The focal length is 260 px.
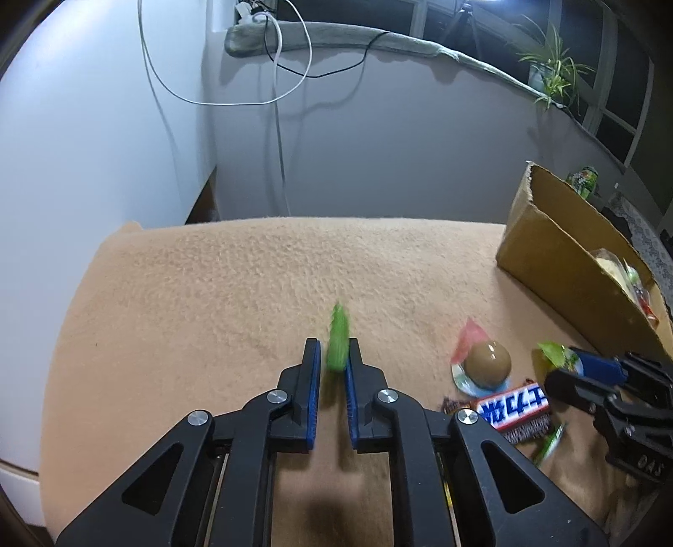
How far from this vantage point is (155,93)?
0.677ft

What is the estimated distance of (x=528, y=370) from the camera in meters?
0.123

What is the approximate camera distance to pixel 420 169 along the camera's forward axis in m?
0.573

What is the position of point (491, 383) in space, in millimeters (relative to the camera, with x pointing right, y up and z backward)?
(83, -54, -108)

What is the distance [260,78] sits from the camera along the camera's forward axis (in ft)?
1.248

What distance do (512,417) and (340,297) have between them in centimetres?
11.4

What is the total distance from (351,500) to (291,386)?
60 mm

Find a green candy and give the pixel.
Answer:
[337,342]

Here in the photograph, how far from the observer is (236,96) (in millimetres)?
400

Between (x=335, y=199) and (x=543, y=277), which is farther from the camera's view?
(x=335, y=199)

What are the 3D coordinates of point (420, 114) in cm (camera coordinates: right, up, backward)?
(19.7, 36.6, -46.4)

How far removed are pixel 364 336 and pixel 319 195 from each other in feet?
1.764

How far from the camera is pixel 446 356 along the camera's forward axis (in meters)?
0.127

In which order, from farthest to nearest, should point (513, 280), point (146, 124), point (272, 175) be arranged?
point (272, 175) > point (146, 124) > point (513, 280)

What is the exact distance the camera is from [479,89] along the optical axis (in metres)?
0.403

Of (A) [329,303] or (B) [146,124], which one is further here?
(B) [146,124]

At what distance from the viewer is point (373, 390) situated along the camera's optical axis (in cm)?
8.2
